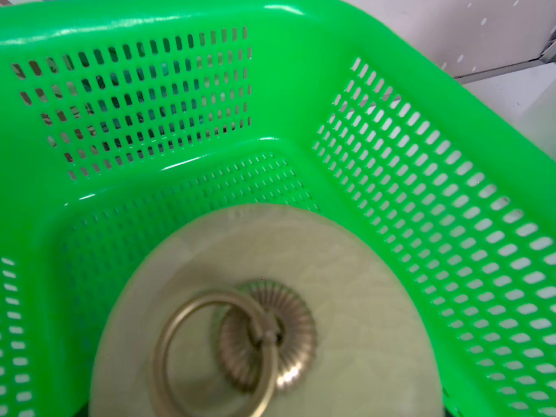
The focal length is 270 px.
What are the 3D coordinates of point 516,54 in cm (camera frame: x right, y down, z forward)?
(36.3, -22.0, 44.2)

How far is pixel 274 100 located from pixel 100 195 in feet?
0.463

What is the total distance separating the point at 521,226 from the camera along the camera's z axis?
132mm

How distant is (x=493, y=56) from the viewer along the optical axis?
16.42 inches

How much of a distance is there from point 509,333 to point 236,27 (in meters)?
0.221

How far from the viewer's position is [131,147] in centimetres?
17.8

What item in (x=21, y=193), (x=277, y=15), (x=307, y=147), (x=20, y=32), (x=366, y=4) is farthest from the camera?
(x=366, y=4)

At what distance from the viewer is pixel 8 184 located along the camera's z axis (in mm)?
137

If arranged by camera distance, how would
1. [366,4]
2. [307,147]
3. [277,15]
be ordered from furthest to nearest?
[366,4] → [307,147] → [277,15]

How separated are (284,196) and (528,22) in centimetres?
46.1

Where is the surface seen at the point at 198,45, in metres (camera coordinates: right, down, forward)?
(-0.048, -0.092, 0.164)

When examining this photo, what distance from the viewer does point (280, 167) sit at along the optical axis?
0.225 meters

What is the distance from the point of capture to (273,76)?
20.0 centimetres

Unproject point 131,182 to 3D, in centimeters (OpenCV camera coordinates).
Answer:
(-10.5, -1.7, 18.8)

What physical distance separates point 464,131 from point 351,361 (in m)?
0.131

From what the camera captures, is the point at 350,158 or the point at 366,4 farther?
the point at 366,4

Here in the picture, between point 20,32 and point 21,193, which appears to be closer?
point 20,32

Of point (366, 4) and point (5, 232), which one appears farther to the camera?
point (366, 4)

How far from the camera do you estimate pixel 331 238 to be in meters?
0.075

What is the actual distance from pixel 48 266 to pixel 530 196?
250 mm

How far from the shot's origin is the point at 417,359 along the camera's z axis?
63 mm

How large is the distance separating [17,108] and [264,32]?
14.5cm

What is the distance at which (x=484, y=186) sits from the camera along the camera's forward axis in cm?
13.9
